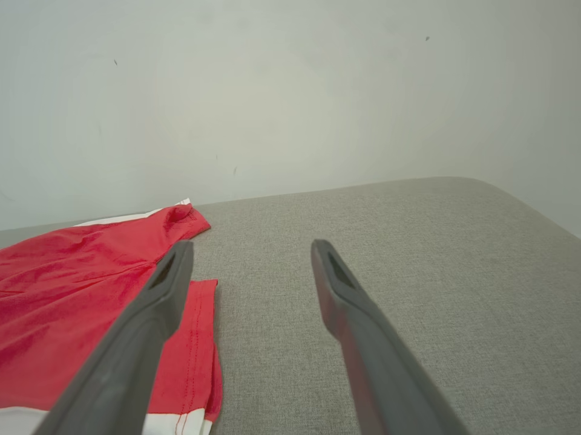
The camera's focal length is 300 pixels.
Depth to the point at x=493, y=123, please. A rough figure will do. 0.59 m
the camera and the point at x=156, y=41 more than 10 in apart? yes
